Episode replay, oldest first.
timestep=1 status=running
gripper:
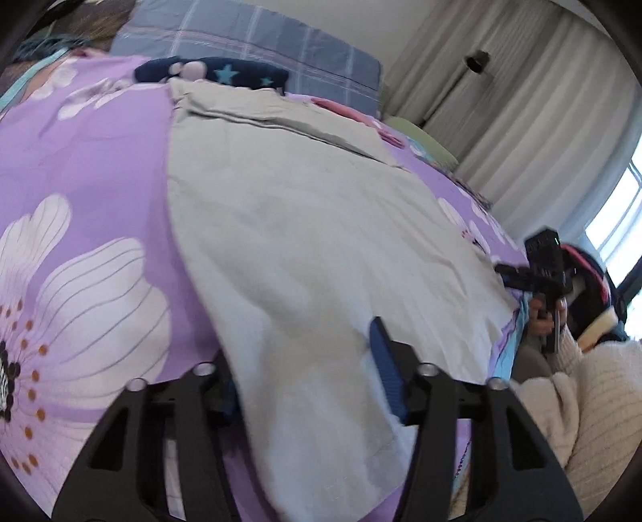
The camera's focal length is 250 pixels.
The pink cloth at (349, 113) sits 609 millimeters from the camera.
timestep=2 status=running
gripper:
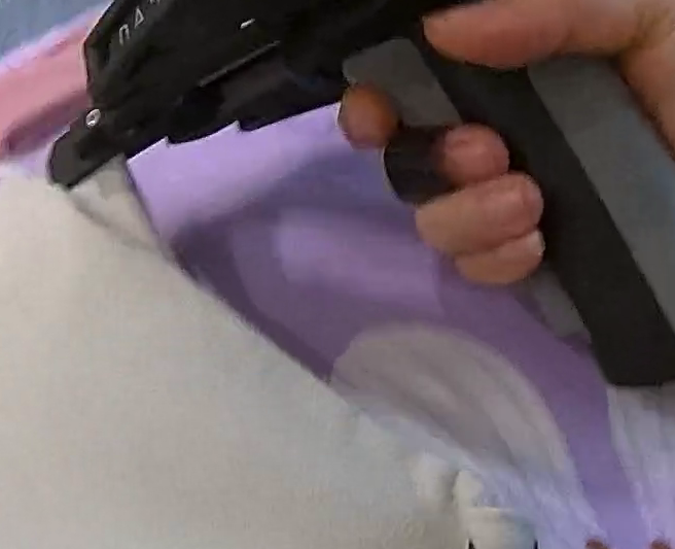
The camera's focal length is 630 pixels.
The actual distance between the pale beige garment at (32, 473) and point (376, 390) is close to 97 millimeters.
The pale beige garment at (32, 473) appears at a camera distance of 151 millimeters.
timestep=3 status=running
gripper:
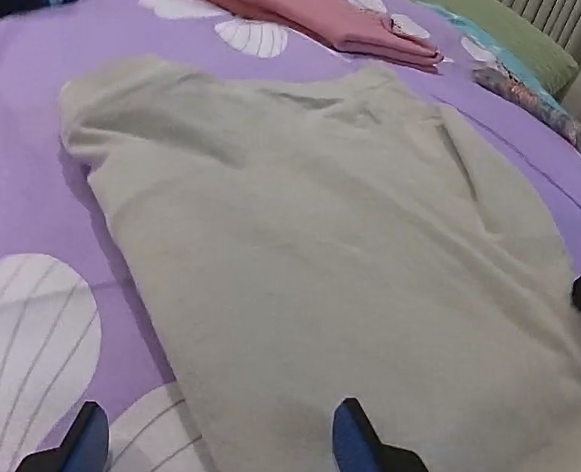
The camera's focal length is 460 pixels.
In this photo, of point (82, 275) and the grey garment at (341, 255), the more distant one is the grey garment at (341, 255).
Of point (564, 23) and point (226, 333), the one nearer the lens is point (226, 333).
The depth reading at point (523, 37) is 939 millimeters.
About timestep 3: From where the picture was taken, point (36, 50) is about 246 millimeters away.
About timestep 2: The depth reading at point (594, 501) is 132 millimeters.
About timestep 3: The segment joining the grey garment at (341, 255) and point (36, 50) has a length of 228 millimeters.
